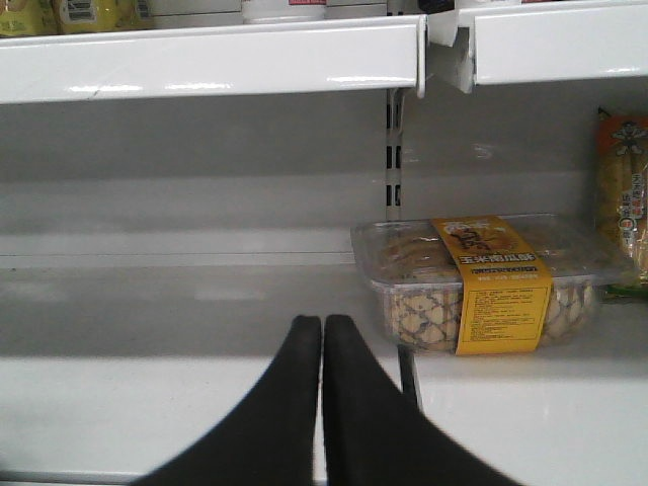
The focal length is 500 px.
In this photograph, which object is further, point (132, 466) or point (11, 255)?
point (11, 255)

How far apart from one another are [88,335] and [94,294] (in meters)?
0.101

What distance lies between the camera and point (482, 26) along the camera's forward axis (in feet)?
0.683

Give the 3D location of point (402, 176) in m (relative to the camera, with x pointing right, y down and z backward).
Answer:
(0.095, -0.065, -0.618)

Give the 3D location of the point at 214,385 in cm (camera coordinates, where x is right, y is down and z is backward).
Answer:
(-10.1, 14.2, -45.7)

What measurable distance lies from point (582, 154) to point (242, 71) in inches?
19.04

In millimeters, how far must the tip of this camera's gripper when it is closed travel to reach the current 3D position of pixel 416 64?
162

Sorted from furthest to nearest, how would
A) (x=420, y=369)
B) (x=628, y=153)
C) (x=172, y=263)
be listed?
(x=172, y=263), (x=628, y=153), (x=420, y=369)

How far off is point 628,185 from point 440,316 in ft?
0.867

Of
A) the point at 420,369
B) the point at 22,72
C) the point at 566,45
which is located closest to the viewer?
the point at 566,45

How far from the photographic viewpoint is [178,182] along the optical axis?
0.648 metres

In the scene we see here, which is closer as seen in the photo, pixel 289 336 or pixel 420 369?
pixel 289 336

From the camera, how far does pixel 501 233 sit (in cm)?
50.2

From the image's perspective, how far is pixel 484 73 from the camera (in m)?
0.209

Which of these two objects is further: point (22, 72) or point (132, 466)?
point (132, 466)

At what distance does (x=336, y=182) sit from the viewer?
0.628m

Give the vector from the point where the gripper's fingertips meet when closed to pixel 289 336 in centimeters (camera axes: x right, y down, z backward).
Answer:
(-0.8, -0.8, 1.8)

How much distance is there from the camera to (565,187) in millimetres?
604

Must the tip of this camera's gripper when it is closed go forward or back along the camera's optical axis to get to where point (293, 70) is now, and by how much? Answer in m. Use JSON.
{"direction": "forward", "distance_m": 0.120}

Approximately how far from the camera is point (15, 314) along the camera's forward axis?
1.974ft

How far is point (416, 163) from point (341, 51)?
387 mm

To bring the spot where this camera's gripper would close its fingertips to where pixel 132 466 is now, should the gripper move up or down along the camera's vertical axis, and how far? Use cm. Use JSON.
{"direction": "down", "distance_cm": 14.7}

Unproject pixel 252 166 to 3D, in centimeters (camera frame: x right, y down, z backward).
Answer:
(-9.2, -7.9, -63.1)

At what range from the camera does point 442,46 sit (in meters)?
0.267

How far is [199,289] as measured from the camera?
2.067ft

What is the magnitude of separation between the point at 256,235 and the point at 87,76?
424mm

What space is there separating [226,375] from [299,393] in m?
0.412
